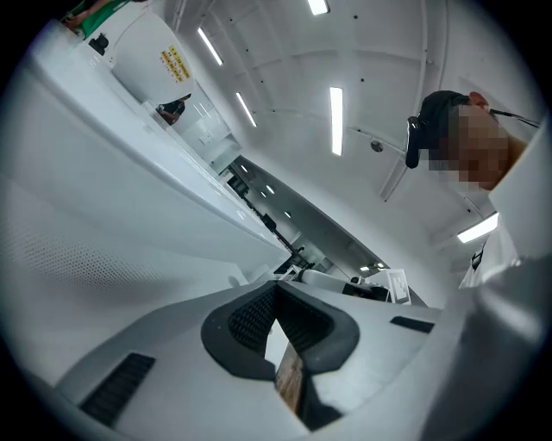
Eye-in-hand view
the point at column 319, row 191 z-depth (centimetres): 339.1
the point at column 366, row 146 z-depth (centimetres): 223.9
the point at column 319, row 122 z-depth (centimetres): 272.2
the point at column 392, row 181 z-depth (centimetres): 211.6
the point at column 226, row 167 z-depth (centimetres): 508.3
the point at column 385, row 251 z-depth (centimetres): 237.8
